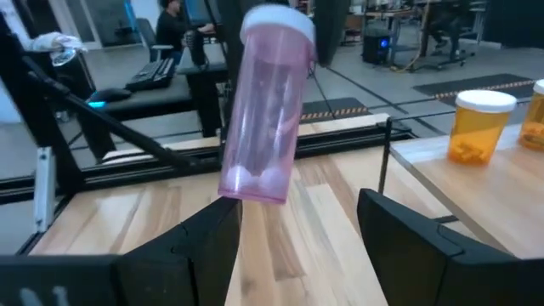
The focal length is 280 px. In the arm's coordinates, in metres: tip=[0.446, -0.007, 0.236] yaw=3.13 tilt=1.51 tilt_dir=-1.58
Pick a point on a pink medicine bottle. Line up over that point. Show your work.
Pink medicine bottle: pixel (264, 111)
Spot straight below the gripper: (302, 200)
Error right in the picture ≈ -0.010 m
Error up in the picture ≈ -0.006 m (measured parallel to the ground, though from here the point appears above the landing spot)
Picture right, in the arm's axes = (cos(yaw), sin(yaw)) = (cos(3.13), sin(3.13)) = (-1.000, 0.012)
Picture up, in the arm's axes = (-sin(yaw), cos(yaw)) = (-0.012, -1.000)
Move = error right * picture right + error up * picture up = -0.010 * (-1.000, 0.012) + (-0.006) * (-0.012, -1.000) = (0.010, 0.006) m
Target = tip + move = (0.446, -0.007) + (0.010, 0.006) = (0.456, -0.001) m
Distance to move = sqrt(0.010^2 + 0.006^2) = 0.012 m
Already lined up (within 0.02 m)? 0.012 < 0.02, so yes
